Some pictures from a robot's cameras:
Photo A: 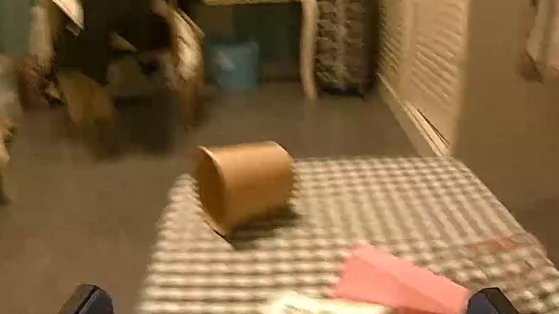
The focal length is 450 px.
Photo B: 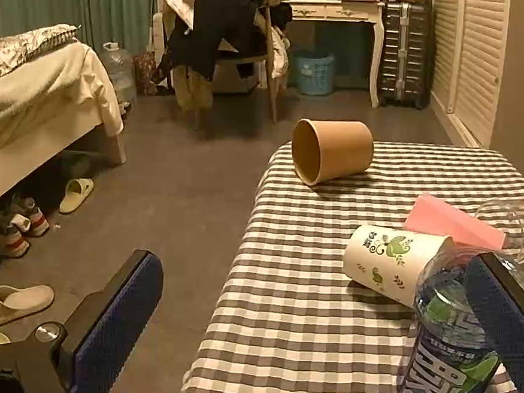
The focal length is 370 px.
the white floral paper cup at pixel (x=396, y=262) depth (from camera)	0.28 metres
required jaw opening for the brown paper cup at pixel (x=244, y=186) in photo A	0.11 metres
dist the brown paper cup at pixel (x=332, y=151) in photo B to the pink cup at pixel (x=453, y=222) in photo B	0.19 metres
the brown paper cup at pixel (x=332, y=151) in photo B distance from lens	0.46 metres
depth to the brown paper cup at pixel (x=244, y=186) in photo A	0.44 metres
